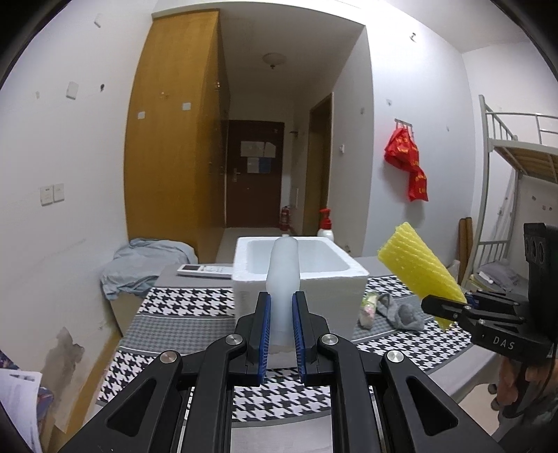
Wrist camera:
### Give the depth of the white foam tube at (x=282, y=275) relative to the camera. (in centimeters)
Approximately 14.1cm.

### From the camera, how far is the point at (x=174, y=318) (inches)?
I'd say 15.3in.

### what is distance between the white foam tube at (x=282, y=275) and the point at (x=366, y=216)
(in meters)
1.603m

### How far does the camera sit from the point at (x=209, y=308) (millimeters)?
Somewhere near 440mm.

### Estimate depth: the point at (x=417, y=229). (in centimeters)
Maybe 168.6cm.

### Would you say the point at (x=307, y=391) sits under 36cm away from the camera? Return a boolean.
True

